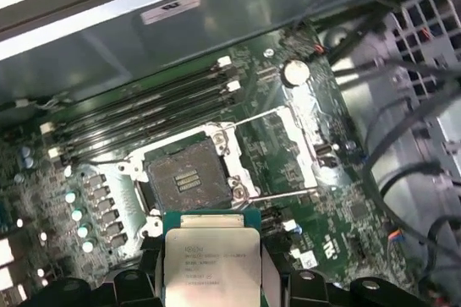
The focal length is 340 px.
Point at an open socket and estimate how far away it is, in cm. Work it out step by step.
Location: (183, 172)
Edges: (154, 194), (223, 168)
Apparent span = sqrt((223 - 154)^2 + (194 - 168)^2) = 74 px
Physical span ≈ 5.9 cm
Depth = focal length * physical span / apparent span = 340 * 5.9 / 74 = 27.1 cm
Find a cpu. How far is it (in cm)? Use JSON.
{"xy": [212, 262], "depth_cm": 14.4}
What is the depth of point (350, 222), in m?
0.272
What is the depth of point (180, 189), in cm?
27.0
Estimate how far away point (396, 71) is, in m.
0.288
